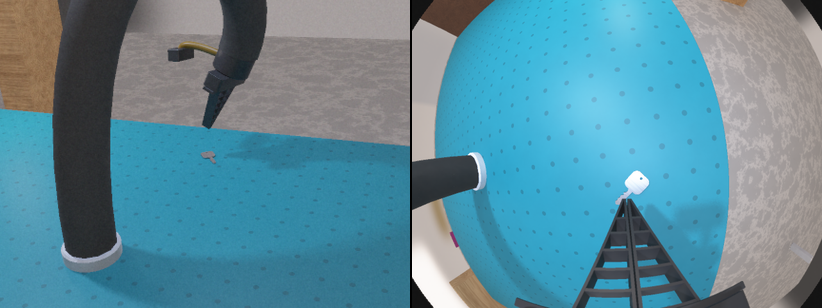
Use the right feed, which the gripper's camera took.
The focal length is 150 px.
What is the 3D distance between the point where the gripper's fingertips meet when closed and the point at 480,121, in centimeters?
37.2

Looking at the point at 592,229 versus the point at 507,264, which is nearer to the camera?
the point at 592,229

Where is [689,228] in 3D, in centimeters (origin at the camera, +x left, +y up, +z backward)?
(-11.3, -11.6, -19.2)

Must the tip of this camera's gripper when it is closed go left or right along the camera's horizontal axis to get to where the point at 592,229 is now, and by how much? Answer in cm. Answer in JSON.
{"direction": "left", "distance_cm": 4.7}

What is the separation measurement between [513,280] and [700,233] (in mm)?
523

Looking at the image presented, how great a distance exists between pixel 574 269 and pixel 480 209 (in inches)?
11.41

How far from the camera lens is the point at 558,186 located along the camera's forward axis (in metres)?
0.21

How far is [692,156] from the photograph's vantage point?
188 mm

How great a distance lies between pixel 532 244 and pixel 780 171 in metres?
1.85

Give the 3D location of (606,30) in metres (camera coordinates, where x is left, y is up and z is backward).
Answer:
(0.018, 0.215, -0.195)

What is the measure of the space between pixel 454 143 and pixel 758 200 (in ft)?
6.36

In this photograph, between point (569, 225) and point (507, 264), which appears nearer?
point (569, 225)

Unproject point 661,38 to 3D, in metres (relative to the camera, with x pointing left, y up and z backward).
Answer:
(-0.073, 0.187, -0.184)

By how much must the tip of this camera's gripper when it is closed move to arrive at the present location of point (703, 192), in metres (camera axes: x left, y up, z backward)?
(-0.117, -0.008, -0.057)

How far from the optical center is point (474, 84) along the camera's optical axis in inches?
9.68

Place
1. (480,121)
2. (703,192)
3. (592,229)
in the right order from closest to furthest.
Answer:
1. (703,192)
2. (592,229)
3. (480,121)

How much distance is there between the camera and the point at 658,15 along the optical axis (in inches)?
7.13

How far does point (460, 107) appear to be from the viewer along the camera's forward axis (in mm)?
258

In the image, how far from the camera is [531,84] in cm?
21.6

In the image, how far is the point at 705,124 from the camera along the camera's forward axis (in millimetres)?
183

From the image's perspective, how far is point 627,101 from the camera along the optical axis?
197 millimetres

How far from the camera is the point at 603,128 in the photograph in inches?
7.97

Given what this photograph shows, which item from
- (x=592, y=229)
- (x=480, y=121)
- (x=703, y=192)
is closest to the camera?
(x=703, y=192)

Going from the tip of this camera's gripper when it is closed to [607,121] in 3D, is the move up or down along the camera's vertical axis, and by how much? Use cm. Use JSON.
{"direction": "up", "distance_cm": 9.2}

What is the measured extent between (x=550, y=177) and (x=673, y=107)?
21.2cm

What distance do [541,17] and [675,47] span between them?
310 millimetres
